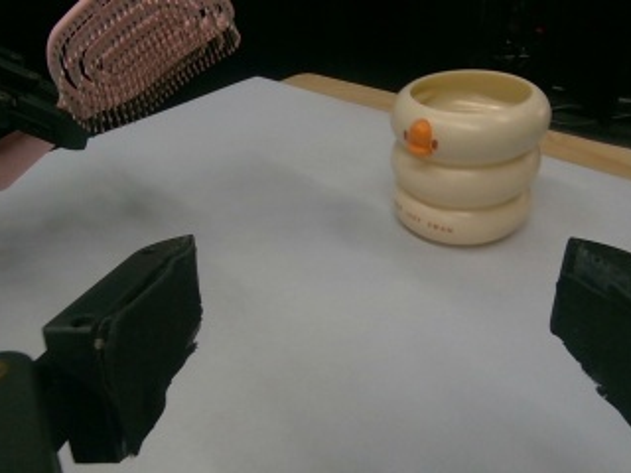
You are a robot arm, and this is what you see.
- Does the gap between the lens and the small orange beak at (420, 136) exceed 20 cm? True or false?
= True.
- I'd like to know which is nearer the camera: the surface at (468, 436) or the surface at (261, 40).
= surface at (468, 436)
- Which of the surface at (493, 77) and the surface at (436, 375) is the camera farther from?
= surface at (493, 77)
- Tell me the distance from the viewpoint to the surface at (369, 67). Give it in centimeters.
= 157.9
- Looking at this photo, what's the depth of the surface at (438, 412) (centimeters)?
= 20.9
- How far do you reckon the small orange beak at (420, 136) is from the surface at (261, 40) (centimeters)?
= 126.0
